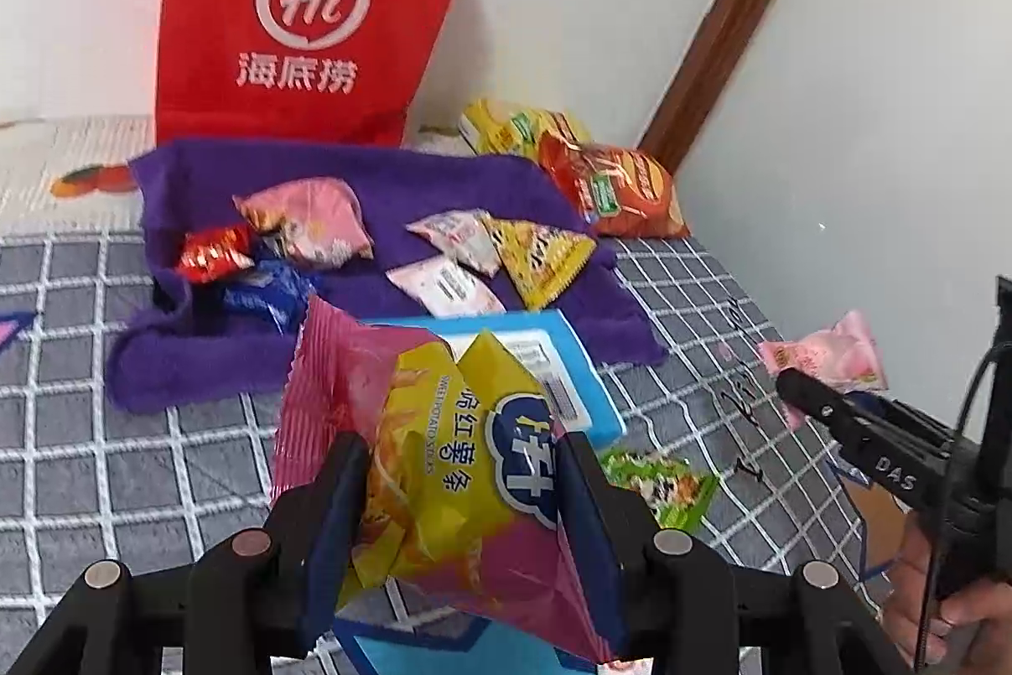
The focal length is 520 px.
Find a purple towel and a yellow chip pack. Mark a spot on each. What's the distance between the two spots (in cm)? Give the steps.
Purple towel: pixel (191, 353), depth ≈ 22.7 cm
Yellow chip pack: pixel (541, 258), depth ≈ 37.3 cm
Difference in the image plane ≈ 19.9 cm
Depth difference = 37.3 - 22.7 = 14.6 cm
Total distance = sqrt(difference in the image plane^2 + depth difference^2) = sqrt(19.9^2 + 14.6^2) = 24.7 cm
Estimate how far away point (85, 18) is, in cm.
31.2
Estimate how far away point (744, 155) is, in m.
0.65
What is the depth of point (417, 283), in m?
0.34
